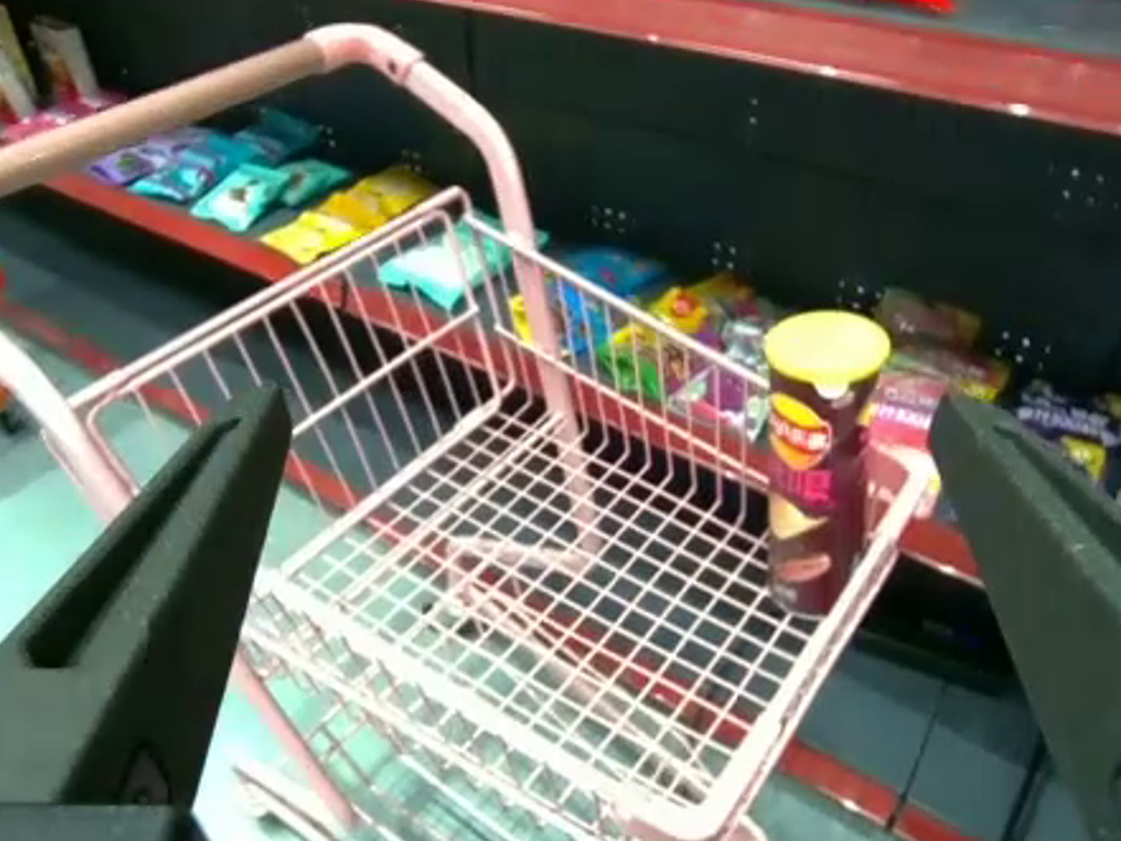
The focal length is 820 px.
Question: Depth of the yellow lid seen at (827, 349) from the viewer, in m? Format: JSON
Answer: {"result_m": 0.462}

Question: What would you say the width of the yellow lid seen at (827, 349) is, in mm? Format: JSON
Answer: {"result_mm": 66}

